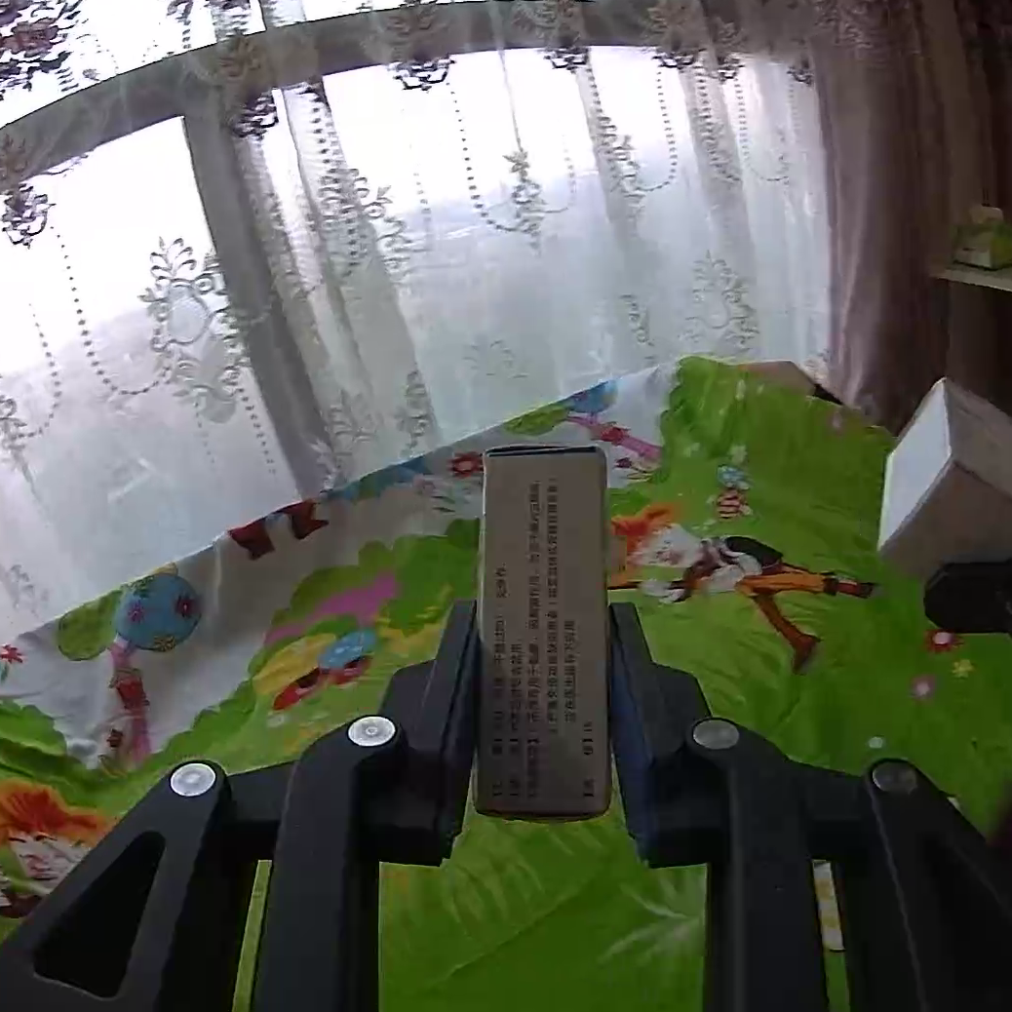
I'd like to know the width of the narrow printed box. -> 2.3cm
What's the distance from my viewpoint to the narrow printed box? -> 10.5cm
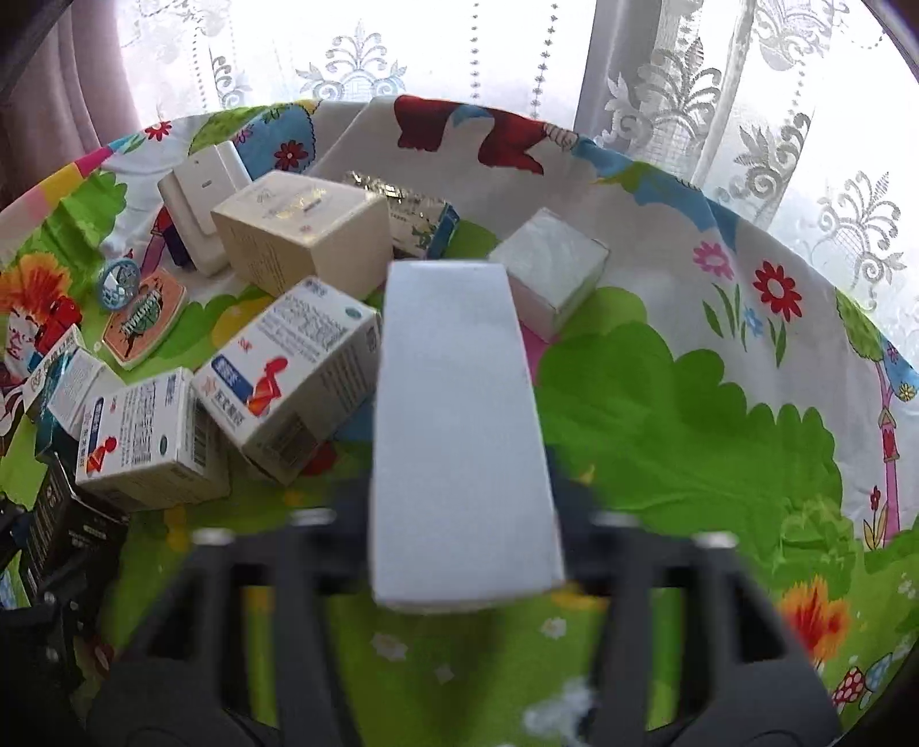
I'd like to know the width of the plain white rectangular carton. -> 4.0cm
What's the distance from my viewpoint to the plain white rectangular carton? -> 8.3cm
